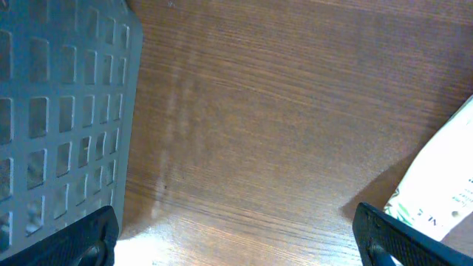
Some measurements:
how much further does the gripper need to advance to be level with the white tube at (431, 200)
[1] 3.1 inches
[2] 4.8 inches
[2] 4.8 inches
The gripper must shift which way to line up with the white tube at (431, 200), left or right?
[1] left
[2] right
[2] right
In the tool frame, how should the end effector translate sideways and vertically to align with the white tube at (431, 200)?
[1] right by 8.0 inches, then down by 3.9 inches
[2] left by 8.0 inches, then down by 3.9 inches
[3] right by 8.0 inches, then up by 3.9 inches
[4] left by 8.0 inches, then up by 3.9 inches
[1] right by 8.0 inches, then down by 3.9 inches
